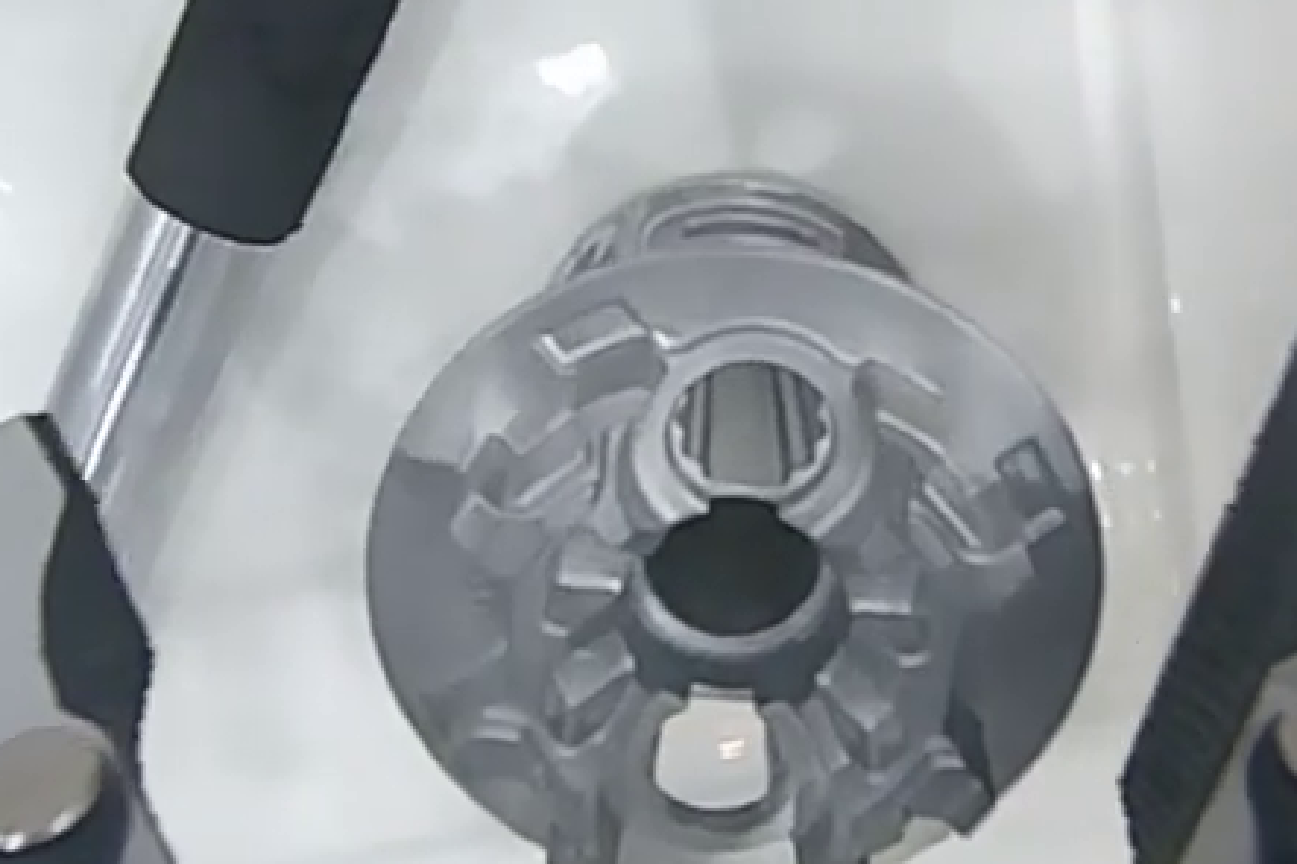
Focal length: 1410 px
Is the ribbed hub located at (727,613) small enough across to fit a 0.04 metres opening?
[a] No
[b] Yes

a

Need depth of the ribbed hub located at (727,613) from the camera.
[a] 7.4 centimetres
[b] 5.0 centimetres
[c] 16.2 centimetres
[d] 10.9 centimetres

d

